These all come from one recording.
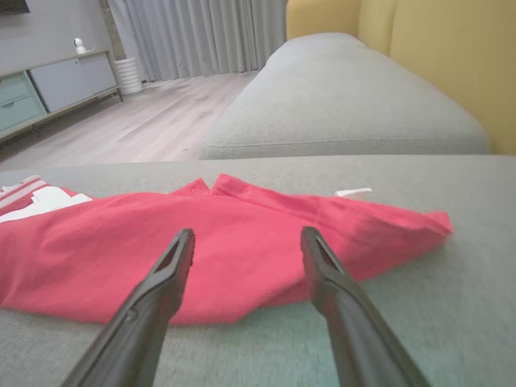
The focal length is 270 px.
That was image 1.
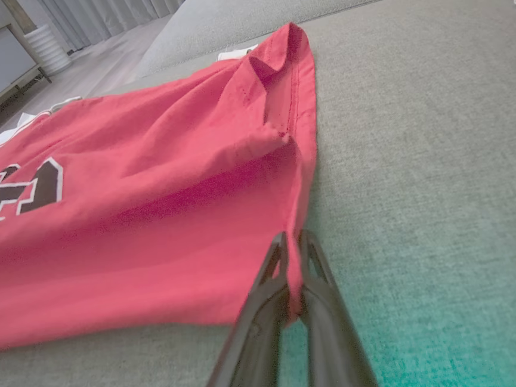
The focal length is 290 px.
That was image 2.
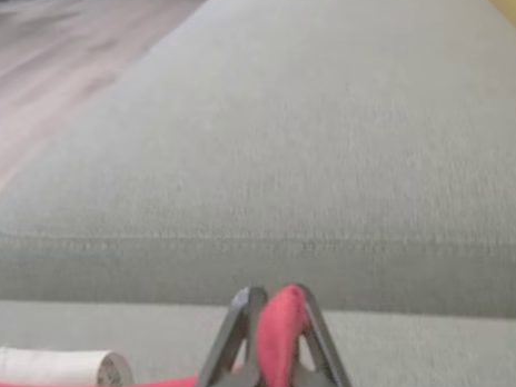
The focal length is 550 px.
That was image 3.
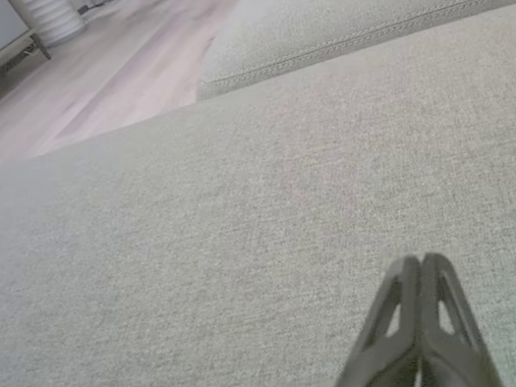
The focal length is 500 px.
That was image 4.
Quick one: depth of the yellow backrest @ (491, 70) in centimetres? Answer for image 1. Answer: 53.3
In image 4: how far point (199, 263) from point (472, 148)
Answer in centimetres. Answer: 12.6
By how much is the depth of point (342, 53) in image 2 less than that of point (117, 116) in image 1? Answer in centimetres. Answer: 205.5
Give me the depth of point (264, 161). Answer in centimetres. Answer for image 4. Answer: 27.2
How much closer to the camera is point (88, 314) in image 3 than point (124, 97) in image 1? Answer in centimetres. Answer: 268.0
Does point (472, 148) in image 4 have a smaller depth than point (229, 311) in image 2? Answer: No.
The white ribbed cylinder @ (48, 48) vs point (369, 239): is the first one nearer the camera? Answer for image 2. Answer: No.
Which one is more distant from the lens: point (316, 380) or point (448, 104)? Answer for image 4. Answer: point (448, 104)
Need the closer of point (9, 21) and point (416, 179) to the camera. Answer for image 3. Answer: point (416, 179)
